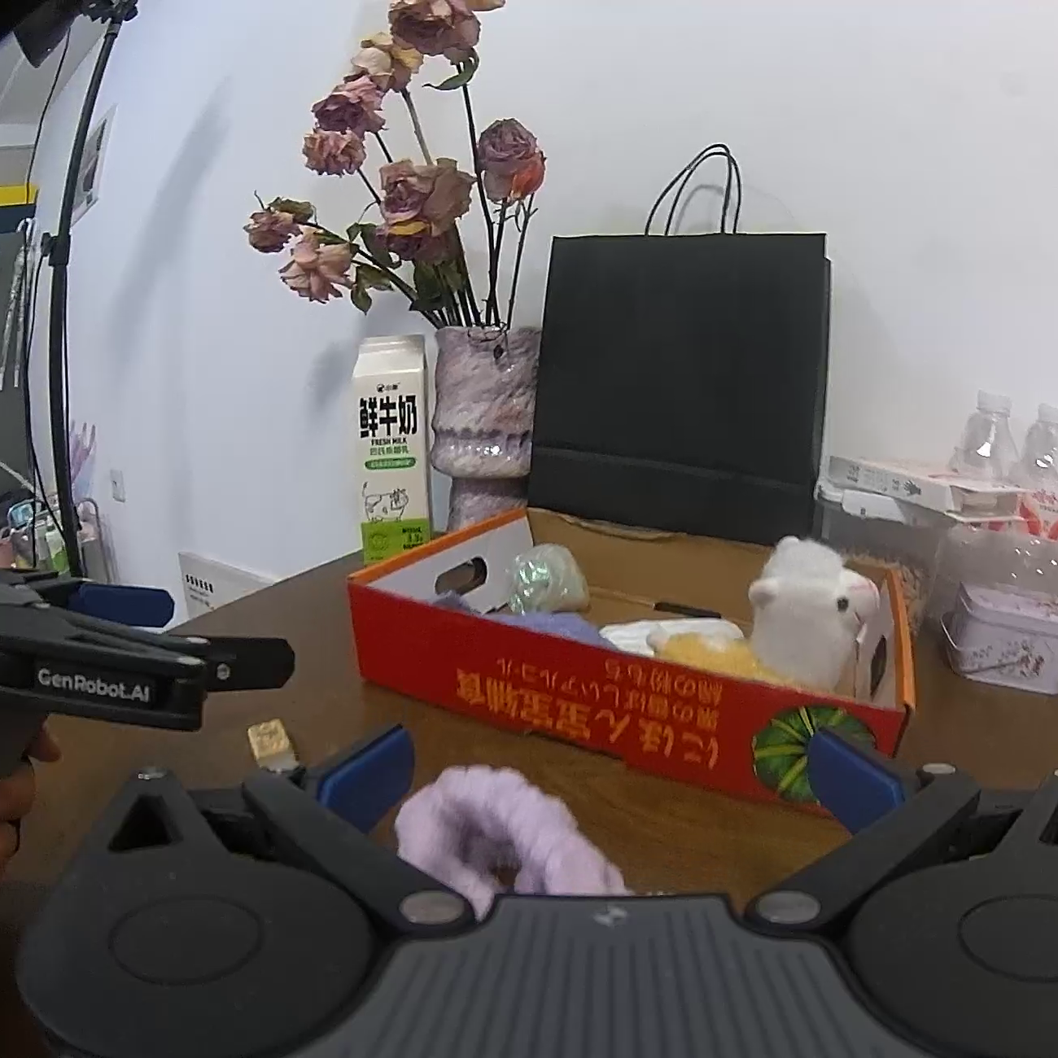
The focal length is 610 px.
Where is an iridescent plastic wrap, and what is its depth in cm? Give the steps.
Location: (545, 574)
Edges: (510, 580), (583, 576)
Apparent size = sqrt((583 - 510)^2 + (580 - 576)^2) = 73 px
True size: about 5.8 cm
Distance = focal length * true size / apparent size = 610 * 5.8 / 73 = 48.5 cm
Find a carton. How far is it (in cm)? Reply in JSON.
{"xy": [391, 409], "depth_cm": 53.6}
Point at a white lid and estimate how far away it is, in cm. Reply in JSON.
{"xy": [988, 402], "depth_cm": 43.6}
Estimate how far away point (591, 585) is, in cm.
53.9
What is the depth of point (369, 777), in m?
0.105
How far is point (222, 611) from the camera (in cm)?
46.0
